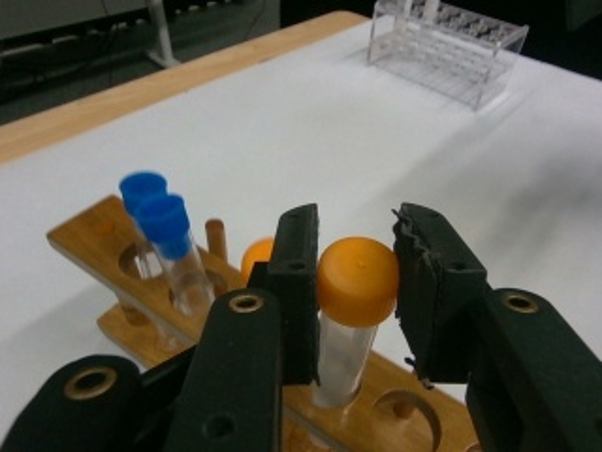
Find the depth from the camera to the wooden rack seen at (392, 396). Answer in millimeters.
roughly 139 millimeters
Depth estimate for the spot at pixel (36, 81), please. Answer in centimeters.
roughly 168.2 centimeters
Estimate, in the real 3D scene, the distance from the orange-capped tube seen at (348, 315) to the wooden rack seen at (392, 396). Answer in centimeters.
roughly 6.8 centimeters
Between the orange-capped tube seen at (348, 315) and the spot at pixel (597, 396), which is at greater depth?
the orange-capped tube seen at (348, 315)
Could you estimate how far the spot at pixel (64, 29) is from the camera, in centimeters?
roughly 190.1 centimeters
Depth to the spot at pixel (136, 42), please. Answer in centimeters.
roughly 198.1 centimeters
